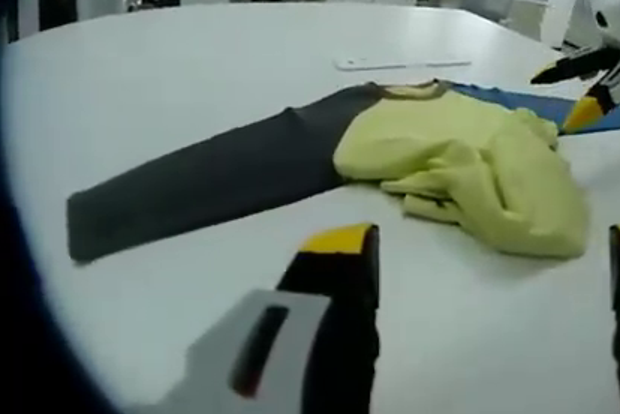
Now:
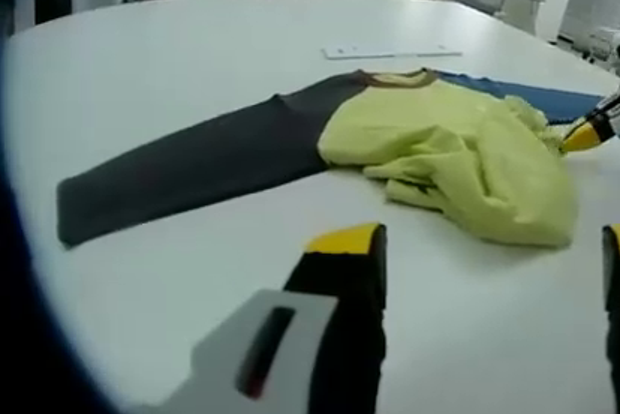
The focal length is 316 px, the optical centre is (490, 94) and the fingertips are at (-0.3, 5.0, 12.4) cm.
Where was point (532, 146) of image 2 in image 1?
[544, 158]
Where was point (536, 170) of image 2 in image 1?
[549, 182]
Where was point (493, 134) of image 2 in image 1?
[506, 146]
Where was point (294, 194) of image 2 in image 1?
[311, 209]
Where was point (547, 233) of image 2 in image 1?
[560, 244]
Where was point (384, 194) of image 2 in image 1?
[402, 209]
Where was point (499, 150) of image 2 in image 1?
[513, 163]
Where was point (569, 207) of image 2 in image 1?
[582, 218]
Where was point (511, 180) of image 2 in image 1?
[525, 193]
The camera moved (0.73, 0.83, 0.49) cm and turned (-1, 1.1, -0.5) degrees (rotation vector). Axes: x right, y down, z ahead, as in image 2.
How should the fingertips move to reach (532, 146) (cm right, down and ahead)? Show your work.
In image 1: (544, 158)
Lens distortion: small
Corrected for the turn = (544, 158) rotated by (1, -1.1, 0.5) degrees = (537, 153)
Parallax in y = 153 - 146 = 7 px, too small to triangulate
Estimated depth: about 33.7 cm
Right of the camera = (x - centre x) * depth / focal length = (532 - 490) * 33.7 / 316 = 4.5 cm
Down from the camera = (y - centre y) * depth / focal length = (146 - 94) * 33.7 / 316 = 5.5 cm
Offset = (right, down, depth) - fingertips = (4.5, 5.5, 33.7) - (-0.3, 5.0, 12.4) = (4.8, 0.5, 21.3) cm
Would the fingertips close on that exact spot? no
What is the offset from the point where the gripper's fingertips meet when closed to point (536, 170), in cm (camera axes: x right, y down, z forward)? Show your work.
In image 1: (549, 182)
Lens distortion: small
Corrected for the turn = (549, 182) rotated by (1, -1.1, 0.5) degrees = (542, 176)
Parallax in x = 542 - 536 = 6 px, too small to triangulate
Estimated depth: about 30.6 cm
Right of the camera: about 4.6 cm
Down from the camera: about 7.5 cm
Offset = (right, down, depth) - fingertips = (4.6, 7.5, 30.6) - (-0.3, 5.0, 12.4) = (4.9, 2.5, 18.2) cm
Would the fingertips close on that exact spot? no
